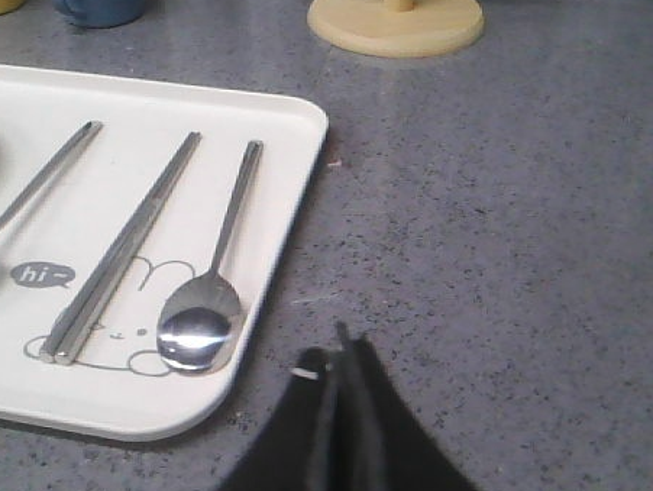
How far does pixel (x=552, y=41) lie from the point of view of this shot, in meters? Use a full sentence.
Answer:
Along the camera's viewing axis, pixel (x=552, y=41) is 0.572m out.
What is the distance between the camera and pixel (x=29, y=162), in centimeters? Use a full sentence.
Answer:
Measured from the camera, pixel (x=29, y=162) is 42.5cm away.
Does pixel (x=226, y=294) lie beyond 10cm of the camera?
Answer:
Yes
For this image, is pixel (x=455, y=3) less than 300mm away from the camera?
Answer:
No
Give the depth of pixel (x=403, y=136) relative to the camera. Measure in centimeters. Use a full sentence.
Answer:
From the viewpoint of this photo, pixel (x=403, y=136) is 45.7cm away.
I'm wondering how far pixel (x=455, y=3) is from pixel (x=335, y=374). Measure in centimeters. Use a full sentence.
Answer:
The Euclidean distance from pixel (x=335, y=374) to pixel (x=455, y=3) measures 55.6cm.
